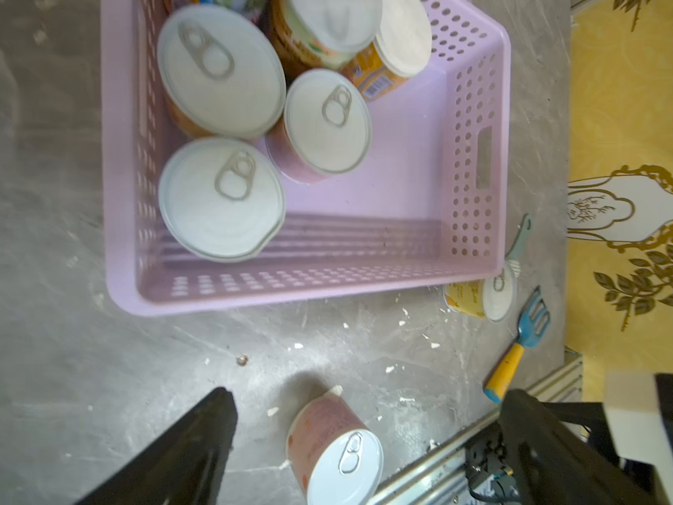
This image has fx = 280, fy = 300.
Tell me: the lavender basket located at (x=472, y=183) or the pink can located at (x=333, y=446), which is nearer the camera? The pink can
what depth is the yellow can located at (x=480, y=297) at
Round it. Around 33 centimeters
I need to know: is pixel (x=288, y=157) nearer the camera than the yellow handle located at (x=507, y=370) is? Yes
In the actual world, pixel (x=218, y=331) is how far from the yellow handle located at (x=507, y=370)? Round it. Around 43 centimeters
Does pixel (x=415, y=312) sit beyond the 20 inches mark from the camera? No
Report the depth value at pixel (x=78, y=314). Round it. Around 22 centimeters
